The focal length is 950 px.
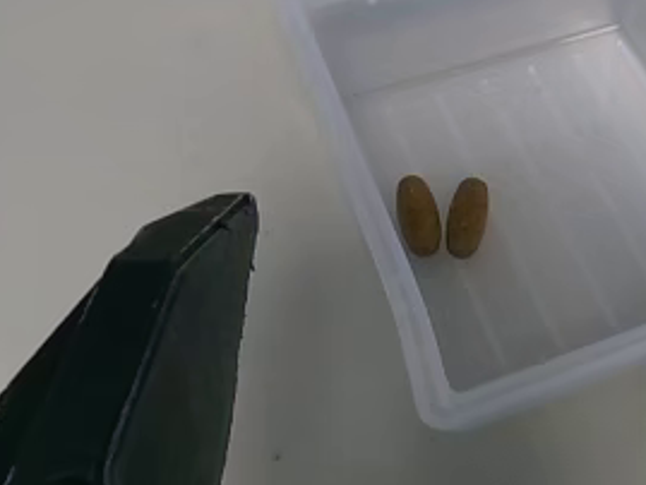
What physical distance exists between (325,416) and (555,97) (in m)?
0.103

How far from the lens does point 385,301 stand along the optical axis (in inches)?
8.50

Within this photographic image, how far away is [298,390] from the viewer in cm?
20.6

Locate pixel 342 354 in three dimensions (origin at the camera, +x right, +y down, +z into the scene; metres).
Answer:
(0.004, 0.024, 0.209)

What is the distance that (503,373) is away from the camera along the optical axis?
0.665 feet

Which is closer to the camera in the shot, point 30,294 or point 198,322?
point 198,322

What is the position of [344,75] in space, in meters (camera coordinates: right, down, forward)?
(0.005, -0.043, 0.246)

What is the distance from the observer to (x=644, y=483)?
0.188 m

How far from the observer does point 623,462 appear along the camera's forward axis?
19.1cm

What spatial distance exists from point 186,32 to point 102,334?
188 mm

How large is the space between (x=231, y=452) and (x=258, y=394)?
0.013m

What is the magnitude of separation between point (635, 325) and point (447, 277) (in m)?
0.044

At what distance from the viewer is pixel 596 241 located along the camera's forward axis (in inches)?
8.50

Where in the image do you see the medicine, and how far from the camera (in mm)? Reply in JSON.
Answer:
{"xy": [469, 219], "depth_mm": 214}

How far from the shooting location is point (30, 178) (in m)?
0.243

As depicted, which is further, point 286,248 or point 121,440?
point 286,248

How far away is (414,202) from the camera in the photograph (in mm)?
217
